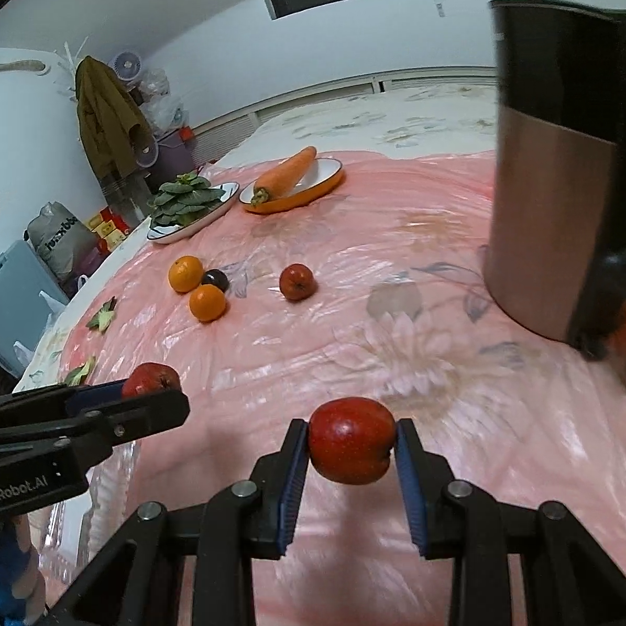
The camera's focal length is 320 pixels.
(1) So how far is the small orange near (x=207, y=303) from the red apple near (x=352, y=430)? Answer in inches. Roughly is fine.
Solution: 9 inches
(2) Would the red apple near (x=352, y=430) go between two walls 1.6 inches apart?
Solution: yes
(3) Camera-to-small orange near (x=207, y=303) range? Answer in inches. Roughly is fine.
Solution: 11 inches
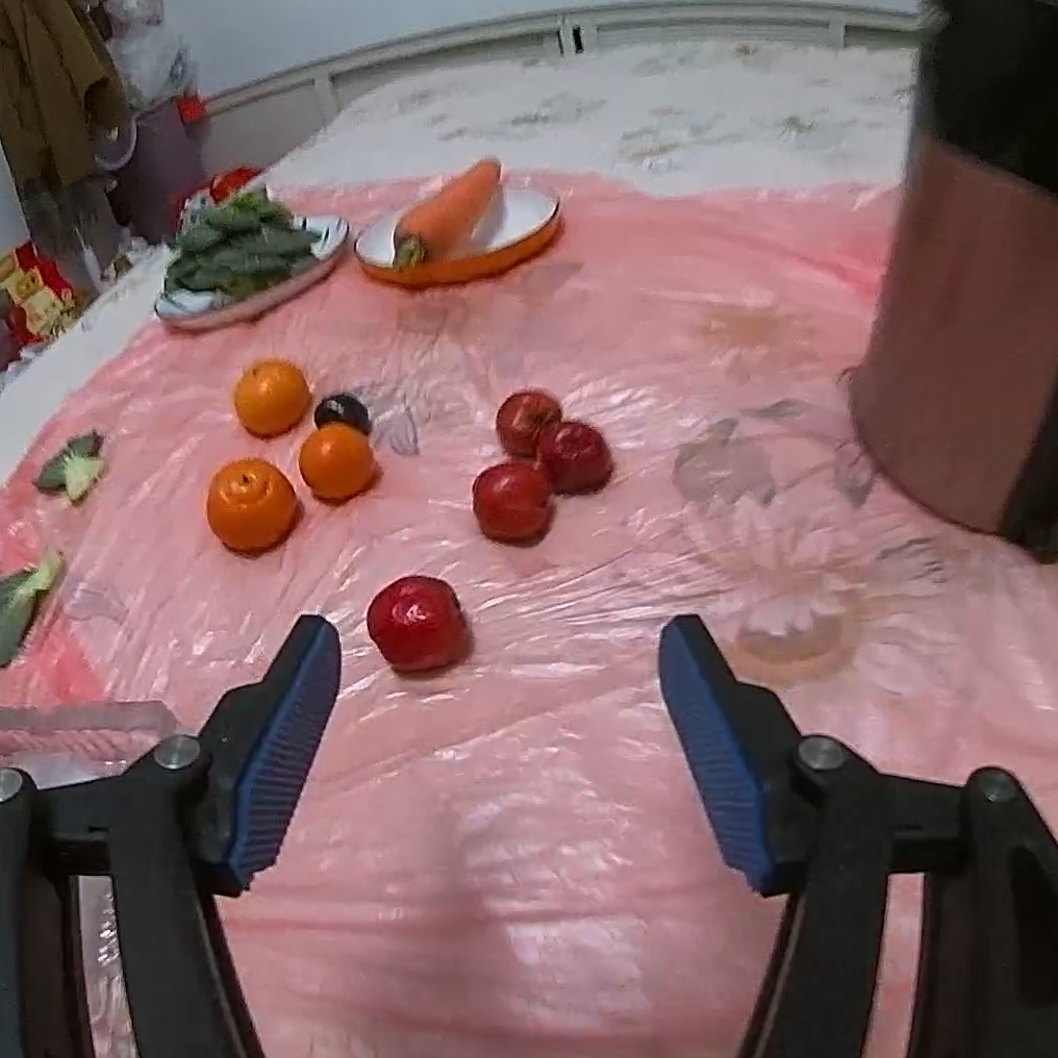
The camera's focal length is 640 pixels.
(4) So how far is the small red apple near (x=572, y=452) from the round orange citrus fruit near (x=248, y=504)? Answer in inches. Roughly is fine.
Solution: 6 inches
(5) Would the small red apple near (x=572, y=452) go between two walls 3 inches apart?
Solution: yes
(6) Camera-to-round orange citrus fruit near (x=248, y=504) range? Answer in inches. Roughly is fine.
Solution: 11 inches
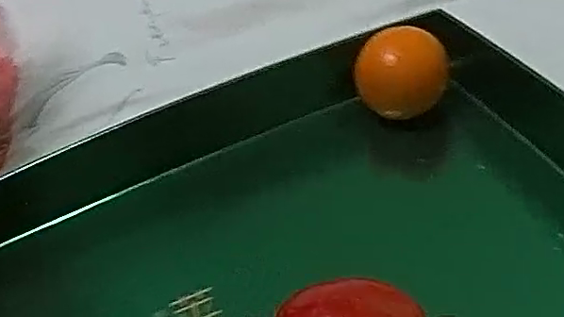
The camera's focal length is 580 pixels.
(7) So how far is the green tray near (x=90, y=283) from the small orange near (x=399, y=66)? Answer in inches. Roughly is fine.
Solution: 6 inches
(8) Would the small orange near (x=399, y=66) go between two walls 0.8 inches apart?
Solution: no
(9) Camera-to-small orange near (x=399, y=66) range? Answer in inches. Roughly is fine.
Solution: 9 inches
